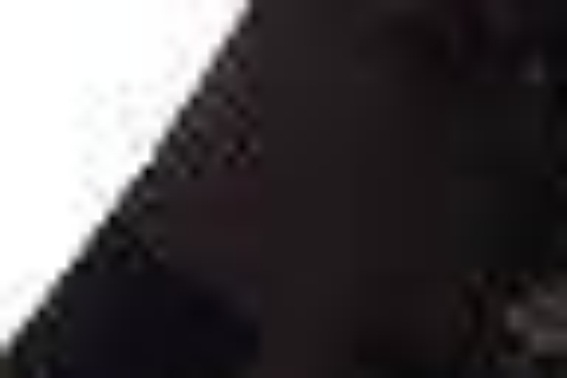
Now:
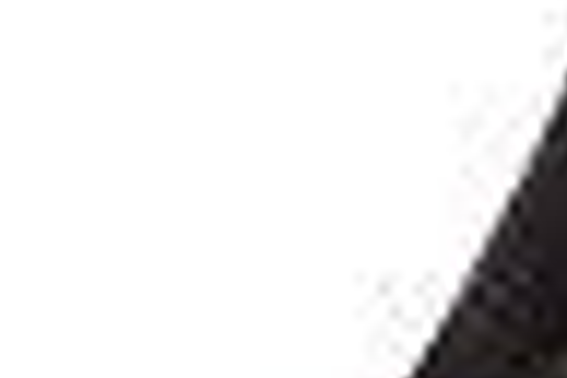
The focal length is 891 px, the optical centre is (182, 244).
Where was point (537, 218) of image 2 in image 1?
[491, 143]
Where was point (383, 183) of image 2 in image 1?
out of view
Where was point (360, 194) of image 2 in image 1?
out of view
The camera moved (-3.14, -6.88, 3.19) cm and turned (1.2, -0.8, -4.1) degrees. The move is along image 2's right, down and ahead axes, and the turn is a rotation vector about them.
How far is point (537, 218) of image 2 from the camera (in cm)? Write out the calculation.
Same point in image 1: (491, 143)
Lens distortion: too large to triangulate
Estimated depth ≈ 155.4 cm
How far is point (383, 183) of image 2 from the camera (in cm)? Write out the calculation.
Same point in image 1: out of view, so can't triangulate
Estimated depth ≈ 16.2 cm
